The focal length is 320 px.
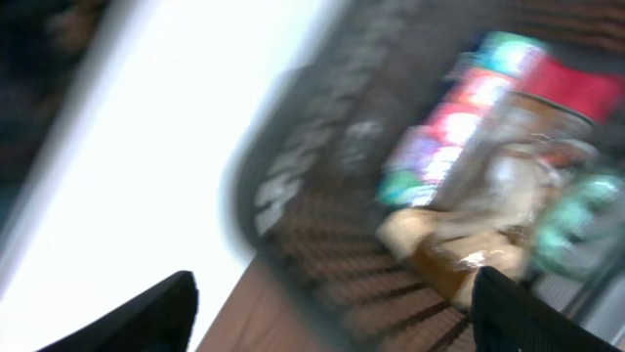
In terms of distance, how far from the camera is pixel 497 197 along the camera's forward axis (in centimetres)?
36.8

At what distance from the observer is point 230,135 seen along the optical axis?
51.6 cm

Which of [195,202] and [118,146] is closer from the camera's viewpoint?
[118,146]

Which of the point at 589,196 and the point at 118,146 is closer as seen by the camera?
the point at 589,196

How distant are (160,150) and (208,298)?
0.347 meters

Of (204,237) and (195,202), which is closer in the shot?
(195,202)

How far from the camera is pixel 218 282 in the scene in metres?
0.652

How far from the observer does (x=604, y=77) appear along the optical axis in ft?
1.155

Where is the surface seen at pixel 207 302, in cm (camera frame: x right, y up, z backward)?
(-22.5, -26.5, -66.3)

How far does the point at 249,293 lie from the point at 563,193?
56.0cm

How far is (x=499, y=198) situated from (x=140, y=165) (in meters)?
0.490

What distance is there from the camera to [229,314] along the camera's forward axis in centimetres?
67.0

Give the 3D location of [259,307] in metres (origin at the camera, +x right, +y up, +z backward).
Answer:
(-0.110, -0.261, -0.630)

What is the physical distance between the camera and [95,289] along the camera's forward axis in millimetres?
509

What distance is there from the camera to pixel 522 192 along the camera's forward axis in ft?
1.166

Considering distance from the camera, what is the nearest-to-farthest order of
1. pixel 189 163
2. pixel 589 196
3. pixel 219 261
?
1. pixel 589 196
2. pixel 189 163
3. pixel 219 261

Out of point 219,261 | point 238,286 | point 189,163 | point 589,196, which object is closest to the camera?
point 589,196

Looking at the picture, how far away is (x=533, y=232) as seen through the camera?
0.340 metres

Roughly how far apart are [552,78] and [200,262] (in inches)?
24.27

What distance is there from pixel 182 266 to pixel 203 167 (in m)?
0.202

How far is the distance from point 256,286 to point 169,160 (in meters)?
0.316

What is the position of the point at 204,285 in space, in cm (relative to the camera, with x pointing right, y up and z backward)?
(-22.1, -21.8, -63.5)

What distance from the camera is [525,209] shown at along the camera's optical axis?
0.349m
